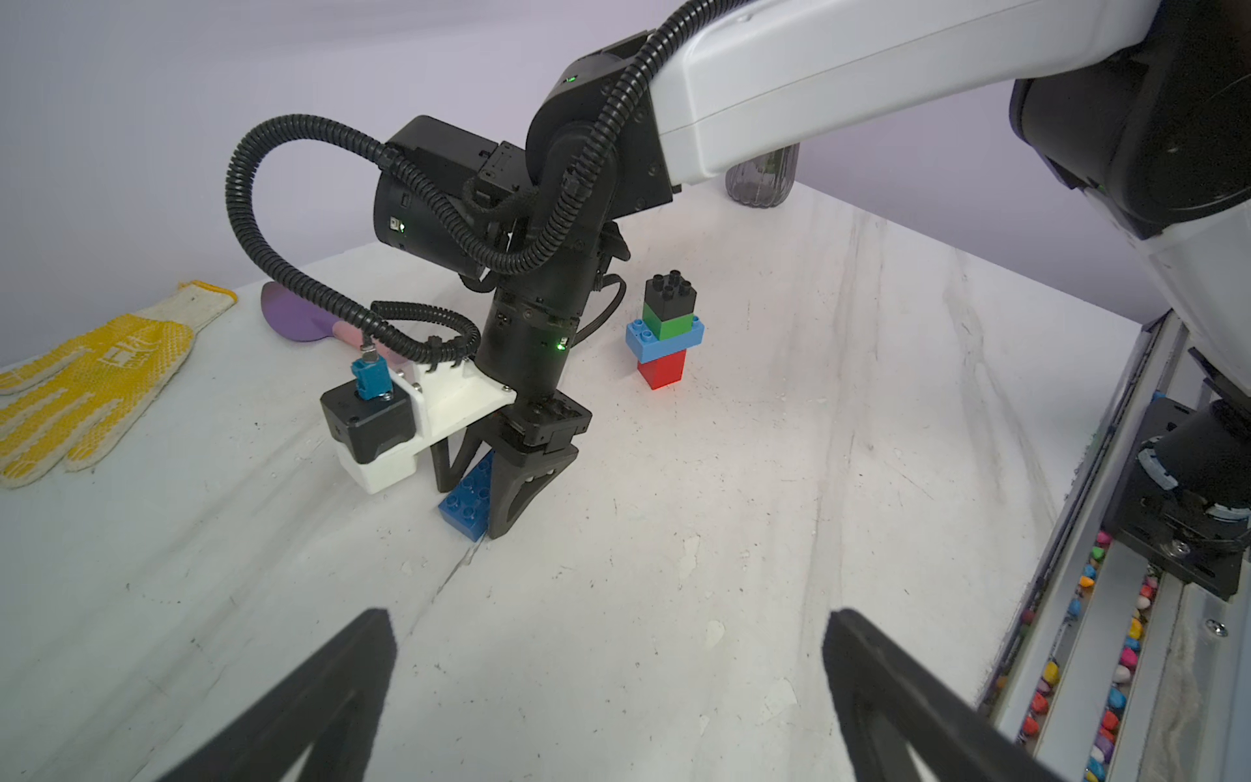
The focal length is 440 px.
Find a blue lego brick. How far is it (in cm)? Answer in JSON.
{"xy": [649, 348], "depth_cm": 38.0}
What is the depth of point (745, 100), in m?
0.191
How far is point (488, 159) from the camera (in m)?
0.240
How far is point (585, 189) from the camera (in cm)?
19.8
